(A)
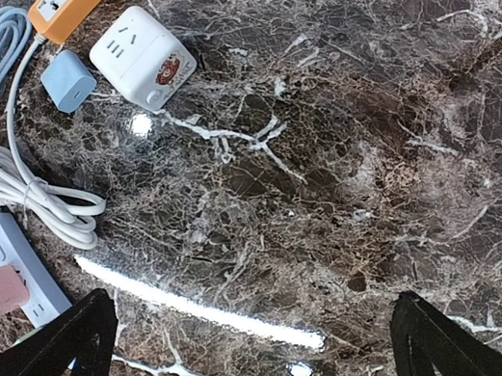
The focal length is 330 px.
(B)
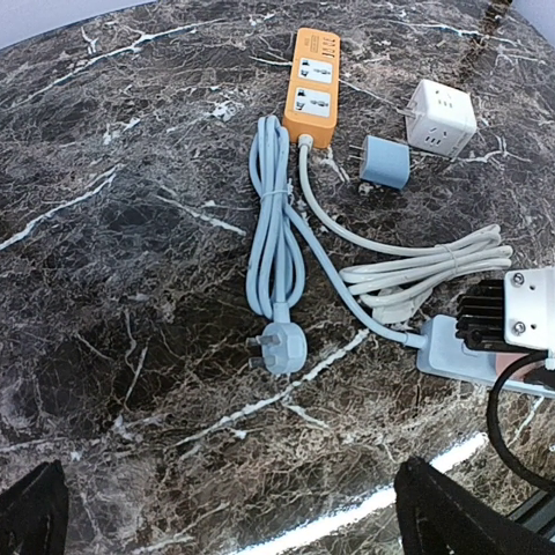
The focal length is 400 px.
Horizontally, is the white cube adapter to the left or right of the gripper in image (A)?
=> Left.
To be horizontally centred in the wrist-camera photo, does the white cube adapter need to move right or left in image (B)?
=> Left.
